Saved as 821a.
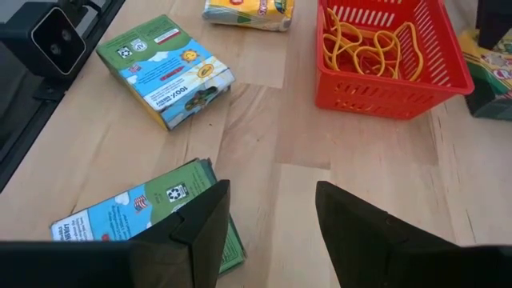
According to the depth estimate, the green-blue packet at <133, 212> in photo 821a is 6.3 inches from the camera.
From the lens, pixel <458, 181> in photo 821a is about 8.4 inches away.
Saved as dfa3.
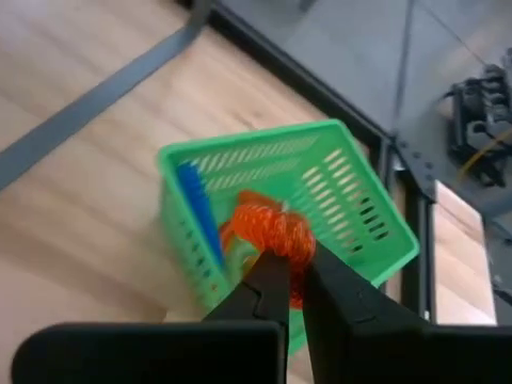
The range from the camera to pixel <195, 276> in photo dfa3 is 7.6 inches.
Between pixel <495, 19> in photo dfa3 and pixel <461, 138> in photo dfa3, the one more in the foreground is pixel <461, 138> in photo dfa3.
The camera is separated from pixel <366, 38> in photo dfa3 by 106.0 inches.
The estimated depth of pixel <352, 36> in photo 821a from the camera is 10.7 inches.
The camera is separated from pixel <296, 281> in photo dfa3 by 3.6 inches.
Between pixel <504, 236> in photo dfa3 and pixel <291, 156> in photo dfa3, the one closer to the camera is pixel <291, 156> in photo dfa3.
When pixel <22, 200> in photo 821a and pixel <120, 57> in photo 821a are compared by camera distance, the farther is pixel <120, 57> in photo 821a.
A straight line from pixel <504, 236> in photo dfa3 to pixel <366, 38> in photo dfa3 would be 68.4 inches long.
